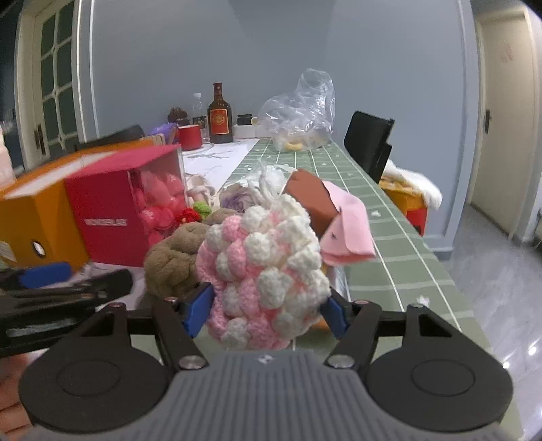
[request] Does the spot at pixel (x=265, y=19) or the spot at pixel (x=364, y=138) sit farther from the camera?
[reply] the spot at pixel (x=265, y=19)
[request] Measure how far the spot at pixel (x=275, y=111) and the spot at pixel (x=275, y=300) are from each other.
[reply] approx. 0.712m
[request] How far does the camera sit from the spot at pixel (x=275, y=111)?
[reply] approx. 0.711m
